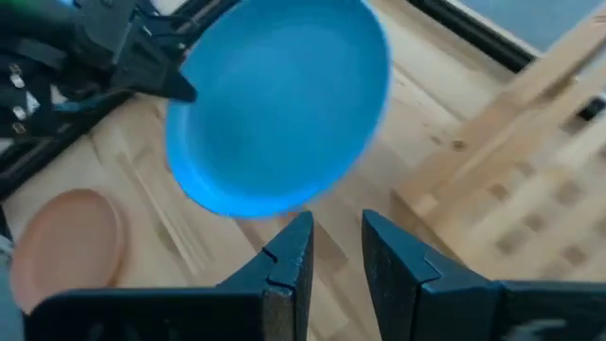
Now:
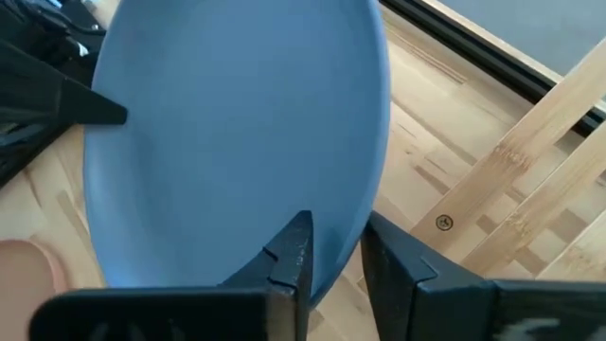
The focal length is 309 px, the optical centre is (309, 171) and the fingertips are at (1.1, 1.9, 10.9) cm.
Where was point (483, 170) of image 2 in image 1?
[488, 110]
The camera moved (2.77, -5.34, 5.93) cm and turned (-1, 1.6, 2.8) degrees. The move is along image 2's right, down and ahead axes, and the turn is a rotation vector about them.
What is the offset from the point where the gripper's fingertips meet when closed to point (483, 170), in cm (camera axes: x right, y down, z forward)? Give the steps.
Same point in image 1: (488, 110)
Lens distortion: small
With the camera's turn undone = (488, 110) rotated by (1, -1.6, -2.8) degrees = (474, 97)
Shift in y = 97 - 170 = -73 px
Pixels from centre = 97 - 171 = -74 px
Depth = (focal length · move down - pixels from centre · move ahead) / shift = (309 · (-5.34) - (-74) · 5.93) / (-73) = (-1650.06 - (-438.82)) / (-73) = -1211.24 / (-73) = 16.6 cm
Right of the camera = (x - centre x) · depth / focal length = (483 - 309) · 16.6 / 309 = 9.3 cm
Down from the camera = (y - centre y) · depth / focal length = (170 - 171) · 16.6 / 309 = -0.1 cm
Offset = (right, down, depth) - fingertips = (9.3, -0.1, 16.6) - (1.1, 1.9, 10.9) = (8.2, -2.0, 5.7) cm
Between the fingers? no
